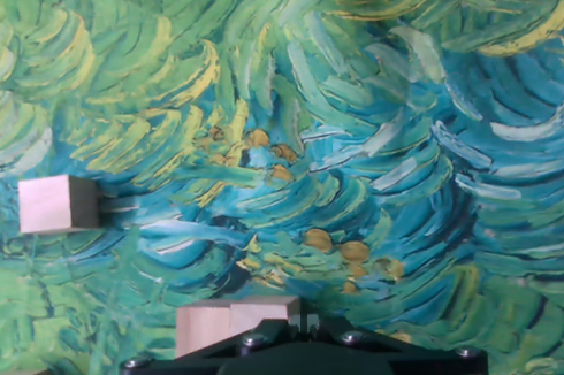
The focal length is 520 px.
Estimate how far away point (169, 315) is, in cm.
29.8
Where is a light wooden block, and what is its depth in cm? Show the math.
Location: (213, 319)
Opposite edges: (176, 333), (282, 296)
Apparent size = sqrt((282 - 176)^2 + (333 - 296)^2) = 112 px
Actual size: about 5.8 cm
Depth = focal length * actual size / apparent size = 520 * 5.8 / 112 = 26.9 cm
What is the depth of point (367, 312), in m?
0.282
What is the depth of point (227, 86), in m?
0.305
